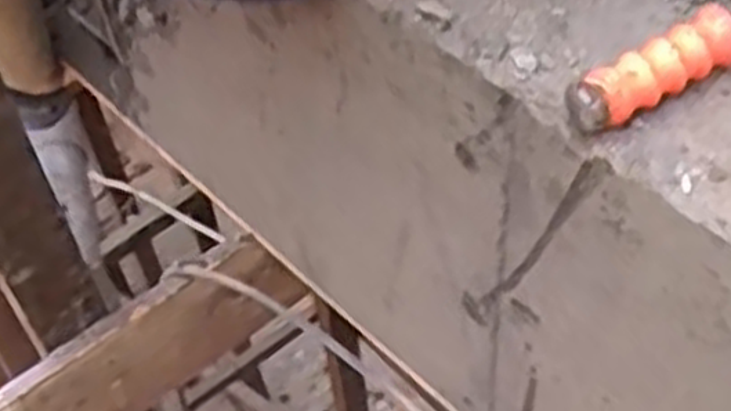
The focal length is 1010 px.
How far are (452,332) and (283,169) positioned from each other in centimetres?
21.5

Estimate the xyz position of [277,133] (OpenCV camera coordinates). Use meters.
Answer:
(-0.075, -0.061, 0.863)

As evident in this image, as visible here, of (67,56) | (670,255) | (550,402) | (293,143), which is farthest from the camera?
(67,56)

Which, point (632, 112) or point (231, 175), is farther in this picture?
point (231, 175)

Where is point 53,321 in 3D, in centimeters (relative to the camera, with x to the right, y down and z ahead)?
(-28.7, 10.7, 93.7)

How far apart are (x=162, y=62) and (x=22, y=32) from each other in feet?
0.874

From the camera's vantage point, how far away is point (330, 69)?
0.722 meters

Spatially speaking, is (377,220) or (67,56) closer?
(377,220)

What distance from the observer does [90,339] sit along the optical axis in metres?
0.972

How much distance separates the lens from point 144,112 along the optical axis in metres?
1.087

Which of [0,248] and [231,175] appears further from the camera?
[231,175]

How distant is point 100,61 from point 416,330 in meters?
0.593

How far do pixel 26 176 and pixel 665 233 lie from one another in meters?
0.533

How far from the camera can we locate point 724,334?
1.785 ft

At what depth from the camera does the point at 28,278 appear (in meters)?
0.892

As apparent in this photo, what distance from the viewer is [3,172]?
81.0 centimetres

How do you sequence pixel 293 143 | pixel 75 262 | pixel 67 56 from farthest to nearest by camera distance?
pixel 67 56 → pixel 75 262 → pixel 293 143

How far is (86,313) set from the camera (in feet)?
3.183

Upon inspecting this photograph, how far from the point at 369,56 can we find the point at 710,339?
11.01 inches

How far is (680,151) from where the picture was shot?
0.543m

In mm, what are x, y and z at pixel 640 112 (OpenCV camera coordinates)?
(150, -51, 551)

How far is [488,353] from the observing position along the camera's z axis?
2.563ft

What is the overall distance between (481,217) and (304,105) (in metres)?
0.196
